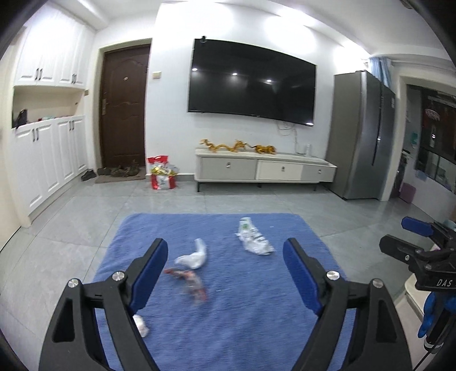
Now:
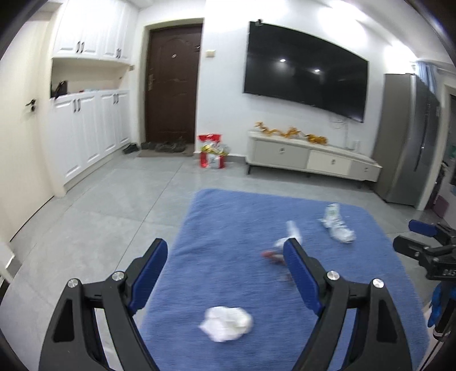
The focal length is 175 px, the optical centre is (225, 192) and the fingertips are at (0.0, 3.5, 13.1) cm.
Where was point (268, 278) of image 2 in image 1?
[170, 292]
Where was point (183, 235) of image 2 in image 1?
[106, 256]
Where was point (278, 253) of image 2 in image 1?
[179, 269]
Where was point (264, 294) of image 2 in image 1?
[164, 306]
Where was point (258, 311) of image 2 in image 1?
[158, 320]
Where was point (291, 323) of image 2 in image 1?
[187, 333]
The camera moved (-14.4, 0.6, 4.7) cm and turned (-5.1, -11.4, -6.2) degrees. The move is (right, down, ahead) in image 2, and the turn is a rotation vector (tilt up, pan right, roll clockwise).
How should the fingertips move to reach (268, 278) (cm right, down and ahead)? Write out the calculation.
Match in image 1: (170, 292)
Lens distortion: too large to triangulate
Depth ≈ 28.3 cm
Right of the camera ≈ 7.8 cm
Down from the camera ≈ 15.6 cm
Offset = (right, down, depth) - fingertips = (7.8, 15.6, 28.3) - (0.0, 3.5, 13.1) = (7.8, 12.1, 15.2) cm
Between the fingers? no
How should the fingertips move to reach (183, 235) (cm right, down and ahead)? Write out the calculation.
Match in image 1: (106, 256)
Lens distortion: too large to triangulate
Depth ≈ 36.1 cm
Right of the camera ≈ -8.9 cm
Down from the camera ≈ 9.1 cm
Offset = (right, down, depth) - fingertips = (-8.9, 9.1, 36.1) - (0.0, 3.5, 13.1) = (-8.9, 5.6, 23.0) cm
Between the fingers? no
